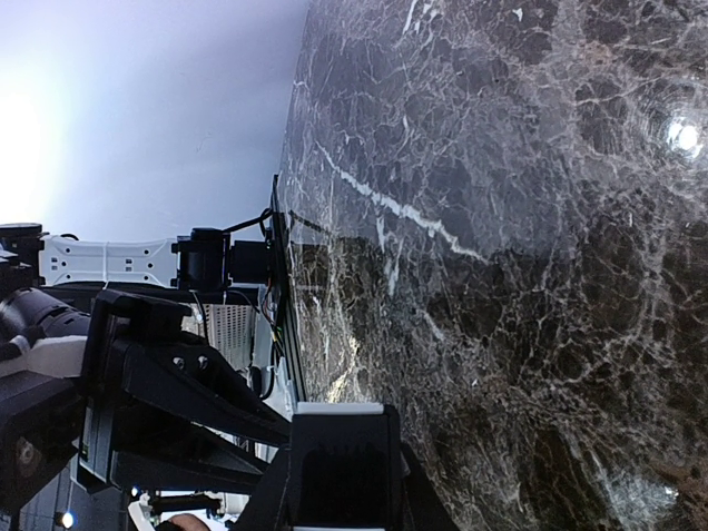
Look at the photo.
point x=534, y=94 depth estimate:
9.0cm.
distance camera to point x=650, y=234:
5.9cm.
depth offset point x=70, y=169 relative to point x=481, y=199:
45.3cm.
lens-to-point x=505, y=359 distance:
10.0cm.
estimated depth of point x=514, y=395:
9.5cm.
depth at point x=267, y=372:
64.2cm.
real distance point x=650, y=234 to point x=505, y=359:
5.4cm.
